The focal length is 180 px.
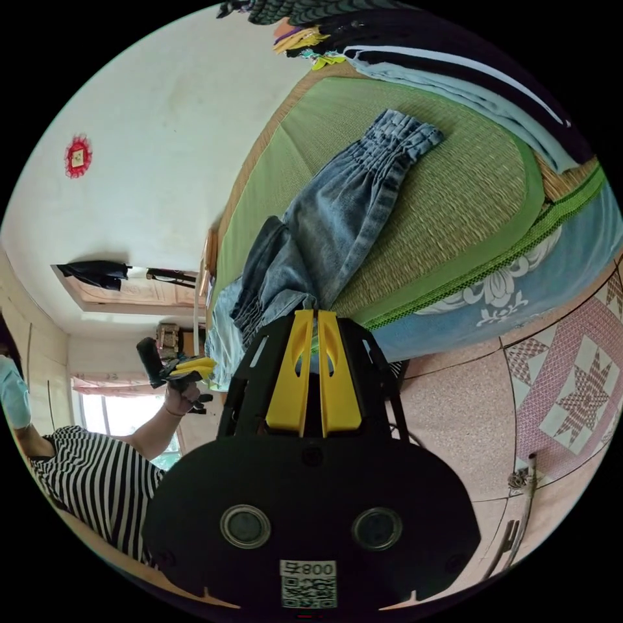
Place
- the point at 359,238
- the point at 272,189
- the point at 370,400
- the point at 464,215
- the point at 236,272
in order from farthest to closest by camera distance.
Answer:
1. the point at 236,272
2. the point at 272,189
3. the point at 359,238
4. the point at 464,215
5. the point at 370,400

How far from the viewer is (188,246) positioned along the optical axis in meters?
1.297

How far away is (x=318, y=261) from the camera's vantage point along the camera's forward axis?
264 millimetres

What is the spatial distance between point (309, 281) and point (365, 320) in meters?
0.104

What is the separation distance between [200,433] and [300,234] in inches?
157.69

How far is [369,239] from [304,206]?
0.168 metres

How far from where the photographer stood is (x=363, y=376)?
76 mm

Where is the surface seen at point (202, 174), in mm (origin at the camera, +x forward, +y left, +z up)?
(802, 705, 878)

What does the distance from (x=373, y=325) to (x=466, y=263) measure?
115 millimetres

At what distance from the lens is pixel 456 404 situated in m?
0.612

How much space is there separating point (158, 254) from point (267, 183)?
56.81 inches

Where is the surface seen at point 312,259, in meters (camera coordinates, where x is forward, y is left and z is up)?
(0.274, 0.005, 0.086)

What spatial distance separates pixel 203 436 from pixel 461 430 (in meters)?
3.938

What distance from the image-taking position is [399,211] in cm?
17.4

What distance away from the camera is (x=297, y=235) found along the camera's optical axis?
30.5 cm

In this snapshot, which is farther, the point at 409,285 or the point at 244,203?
the point at 244,203

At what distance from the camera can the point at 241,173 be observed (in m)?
0.849

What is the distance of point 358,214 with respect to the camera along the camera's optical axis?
19.9cm

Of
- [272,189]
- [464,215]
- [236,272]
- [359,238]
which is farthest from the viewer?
[236,272]

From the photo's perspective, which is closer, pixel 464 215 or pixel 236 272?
pixel 464 215

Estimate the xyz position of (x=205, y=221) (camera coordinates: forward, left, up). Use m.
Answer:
(1.142, 0.847, 0.722)

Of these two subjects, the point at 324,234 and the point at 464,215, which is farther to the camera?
the point at 324,234

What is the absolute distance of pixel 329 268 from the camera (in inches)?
9.71
